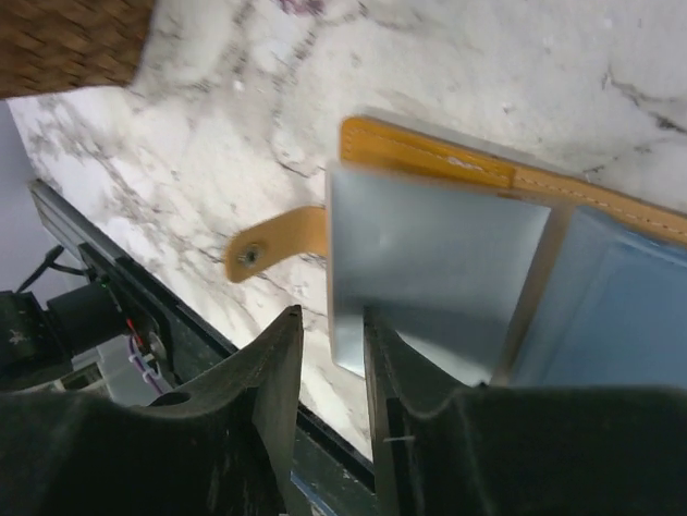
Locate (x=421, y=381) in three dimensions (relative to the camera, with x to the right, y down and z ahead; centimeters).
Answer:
(1.5, 2.4, 8.3)

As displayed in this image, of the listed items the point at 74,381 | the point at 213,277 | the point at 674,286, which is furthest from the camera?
the point at 74,381

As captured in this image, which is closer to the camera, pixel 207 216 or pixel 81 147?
pixel 207 216

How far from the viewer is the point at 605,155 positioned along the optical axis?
3.78 inches

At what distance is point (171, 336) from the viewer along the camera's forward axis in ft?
1.307

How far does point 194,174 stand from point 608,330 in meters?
0.213

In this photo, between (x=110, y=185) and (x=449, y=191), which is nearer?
(x=449, y=191)

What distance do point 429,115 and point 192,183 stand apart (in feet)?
0.548

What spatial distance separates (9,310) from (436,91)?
1.384ft

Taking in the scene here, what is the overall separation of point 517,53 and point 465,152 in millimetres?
26

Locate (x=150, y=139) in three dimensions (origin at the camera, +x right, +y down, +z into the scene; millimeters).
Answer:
(-119, -73, 264)

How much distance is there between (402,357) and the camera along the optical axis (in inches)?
3.82

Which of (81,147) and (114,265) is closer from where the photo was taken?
(81,147)

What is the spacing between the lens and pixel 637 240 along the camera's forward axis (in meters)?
0.089

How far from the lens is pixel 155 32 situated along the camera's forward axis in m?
0.212

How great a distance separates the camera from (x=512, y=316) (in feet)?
0.399

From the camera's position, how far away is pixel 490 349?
0.429 feet

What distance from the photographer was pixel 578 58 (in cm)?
9.3

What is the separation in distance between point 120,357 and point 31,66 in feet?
1.606

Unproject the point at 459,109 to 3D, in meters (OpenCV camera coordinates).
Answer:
(0.032, -0.041, 0.117)

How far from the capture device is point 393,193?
0.122 meters

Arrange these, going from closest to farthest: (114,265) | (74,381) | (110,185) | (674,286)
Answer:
(674,286) < (110,185) < (114,265) < (74,381)

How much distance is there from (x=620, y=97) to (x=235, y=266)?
123 mm
